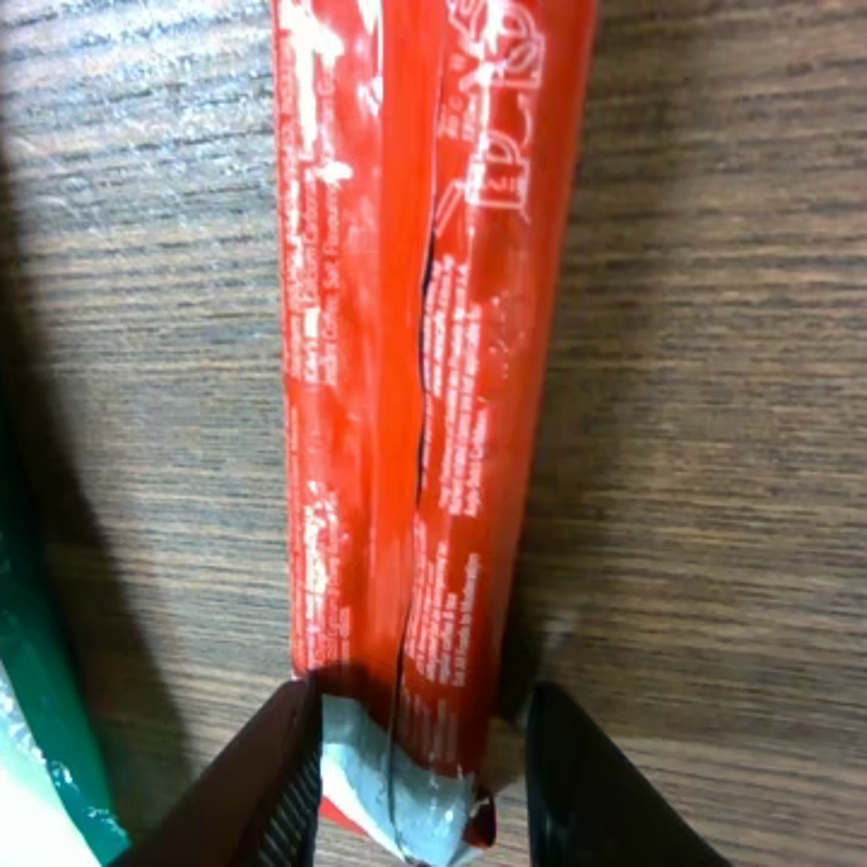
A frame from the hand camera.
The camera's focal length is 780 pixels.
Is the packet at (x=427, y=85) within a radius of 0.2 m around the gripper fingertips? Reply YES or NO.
YES
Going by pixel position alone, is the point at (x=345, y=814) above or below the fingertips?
below
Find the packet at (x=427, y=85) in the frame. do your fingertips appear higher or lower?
lower
